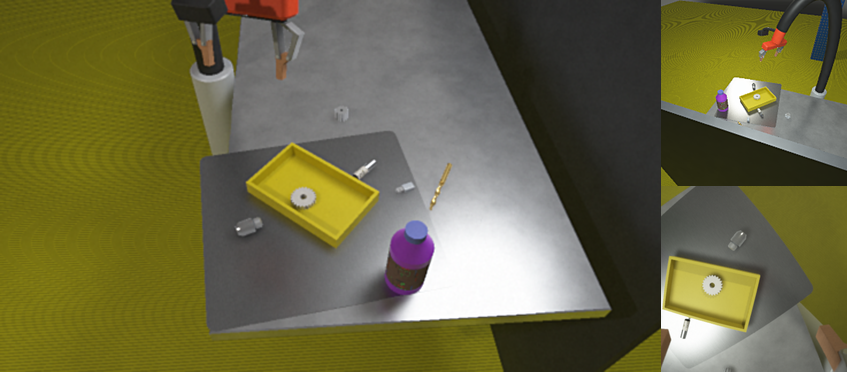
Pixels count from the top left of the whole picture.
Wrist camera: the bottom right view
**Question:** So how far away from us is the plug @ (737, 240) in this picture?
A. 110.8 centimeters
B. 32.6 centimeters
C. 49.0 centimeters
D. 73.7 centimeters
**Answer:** B. 32.6 centimeters

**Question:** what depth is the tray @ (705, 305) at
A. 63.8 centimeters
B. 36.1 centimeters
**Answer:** B. 36.1 centimeters

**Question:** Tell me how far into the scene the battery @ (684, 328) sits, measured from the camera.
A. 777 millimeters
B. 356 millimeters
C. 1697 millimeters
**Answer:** B. 356 millimeters

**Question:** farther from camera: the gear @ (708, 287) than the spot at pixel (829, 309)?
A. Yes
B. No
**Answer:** B. No

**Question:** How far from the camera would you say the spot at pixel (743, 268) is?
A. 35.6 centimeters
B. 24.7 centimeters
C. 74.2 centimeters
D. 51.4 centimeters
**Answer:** A. 35.6 centimeters

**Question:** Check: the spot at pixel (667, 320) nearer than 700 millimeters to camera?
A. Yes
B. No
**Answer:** A. Yes

